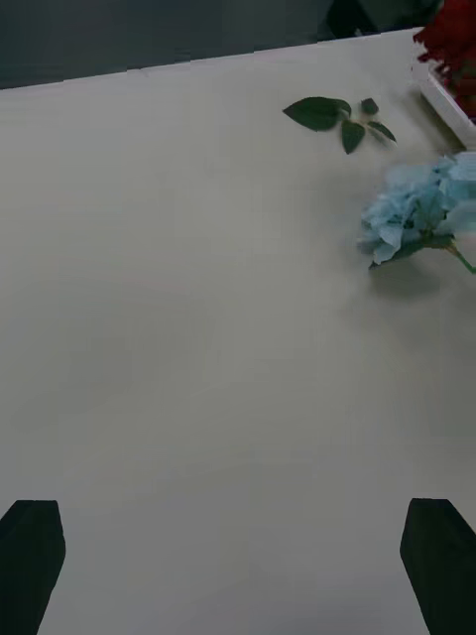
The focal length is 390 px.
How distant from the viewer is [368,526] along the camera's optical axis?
1.042 feet

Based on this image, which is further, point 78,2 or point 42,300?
point 78,2

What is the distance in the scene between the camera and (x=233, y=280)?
0.369 m

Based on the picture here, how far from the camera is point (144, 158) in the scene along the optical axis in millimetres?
390

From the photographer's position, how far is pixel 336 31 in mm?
2055

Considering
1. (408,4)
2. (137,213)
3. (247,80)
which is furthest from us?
(408,4)

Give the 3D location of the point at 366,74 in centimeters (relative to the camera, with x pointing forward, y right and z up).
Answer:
(58.3, 19.8, 36.8)

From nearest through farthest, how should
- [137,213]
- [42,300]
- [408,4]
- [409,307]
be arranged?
[42,300]
[137,213]
[409,307]
[408,4]

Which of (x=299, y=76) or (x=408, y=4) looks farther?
(x=408, y=4)

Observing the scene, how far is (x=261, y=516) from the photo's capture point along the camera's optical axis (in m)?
0.295

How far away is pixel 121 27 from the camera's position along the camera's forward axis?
1625 mm

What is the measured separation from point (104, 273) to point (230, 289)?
112 millimetres

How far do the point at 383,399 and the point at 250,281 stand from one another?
17.0 centimetres

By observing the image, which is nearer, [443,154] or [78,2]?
[443,154]

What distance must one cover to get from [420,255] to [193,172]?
11.18 inches

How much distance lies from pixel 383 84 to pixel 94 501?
0.663m

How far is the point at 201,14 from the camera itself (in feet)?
6.005

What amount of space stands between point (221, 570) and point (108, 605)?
0.076 meters

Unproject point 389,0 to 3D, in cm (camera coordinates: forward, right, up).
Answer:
(199.5, 79.5, 164.8)

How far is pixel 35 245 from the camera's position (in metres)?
0.321

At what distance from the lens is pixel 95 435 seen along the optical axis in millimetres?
281

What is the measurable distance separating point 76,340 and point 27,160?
0.179 metres

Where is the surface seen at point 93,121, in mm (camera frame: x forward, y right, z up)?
(388, -143, 198)
